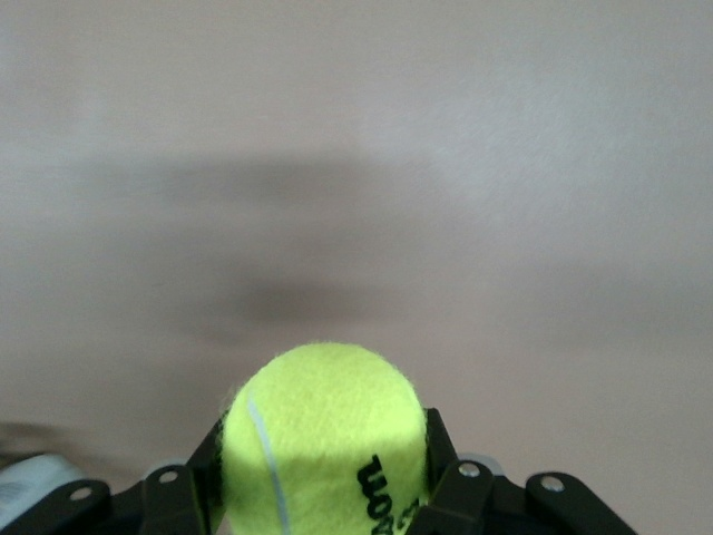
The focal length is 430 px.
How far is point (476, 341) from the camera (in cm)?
33.8
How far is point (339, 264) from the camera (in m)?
0.332
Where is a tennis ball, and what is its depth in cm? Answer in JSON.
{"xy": [323, 448], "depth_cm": 10.6}
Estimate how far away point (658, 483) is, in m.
0.355
